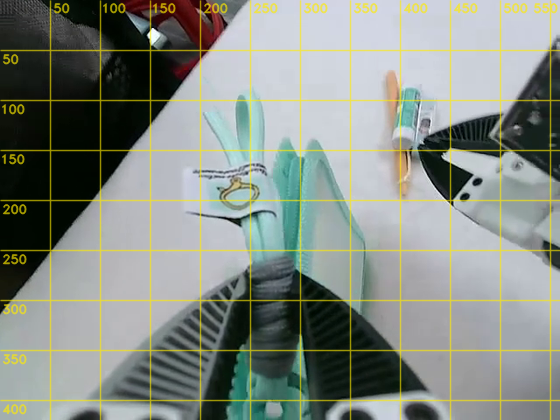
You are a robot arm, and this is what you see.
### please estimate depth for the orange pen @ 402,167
37.9 centimeters

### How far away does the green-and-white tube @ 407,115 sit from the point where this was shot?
38.0 centimeters

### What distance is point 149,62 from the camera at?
67.2 centimeters

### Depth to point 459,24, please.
42.5 centimeters

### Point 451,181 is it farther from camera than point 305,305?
yes

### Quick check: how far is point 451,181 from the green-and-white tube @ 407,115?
16.4 centimeters

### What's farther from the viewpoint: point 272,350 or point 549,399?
point 549,399

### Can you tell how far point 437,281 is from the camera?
33.7 centimeters

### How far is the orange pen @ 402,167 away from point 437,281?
11.1 centimeters

